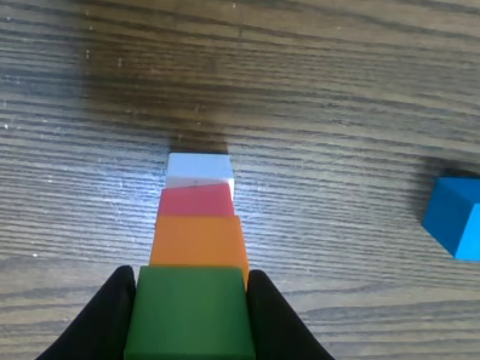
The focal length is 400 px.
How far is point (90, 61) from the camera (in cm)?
15.9
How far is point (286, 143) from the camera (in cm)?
17.1
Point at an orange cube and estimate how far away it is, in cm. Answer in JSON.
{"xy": [200, 240], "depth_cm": 11.3}
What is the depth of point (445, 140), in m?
0.169
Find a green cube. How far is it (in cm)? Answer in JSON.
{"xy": [189, 342], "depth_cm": 8.0}
